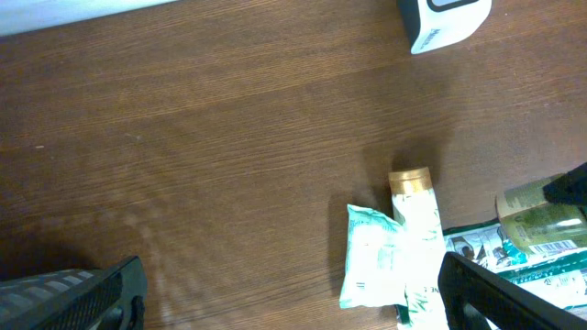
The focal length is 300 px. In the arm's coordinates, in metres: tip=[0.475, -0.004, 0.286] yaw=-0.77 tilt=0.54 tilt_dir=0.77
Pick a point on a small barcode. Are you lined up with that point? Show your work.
Small barcode: at (561, 246)
Going straight down, the gripper lands at: (288, 210)
Offset right in the image: about 0.243 m
Offset up in the image: about -0.021 m
Image right, in the arm's axes = (cos(yaw), sin(yaw)) = (cos(-0.77), sin(-0.77)) = (0.718, -0.696)
Image up, in the arm's axes = (-sin(yaw), cos(yaw)) = (0.696, 0.718)
Move = offset right * image right + offset up * image up = 0.243 * (0.718, -0.696) + (-0.021) * (0.696, 0.718) = (0.160, -0.184) m
Target = tip + move = (0.475, -0.004) + (0.160, -0.184) = (0.635, -0.188) m
Distance to move = sqrt(0.160^2 + (-0.184)^2) = 0.244 m
Lined up (within 0.02 m)? 0.244 >= 0.02, so no
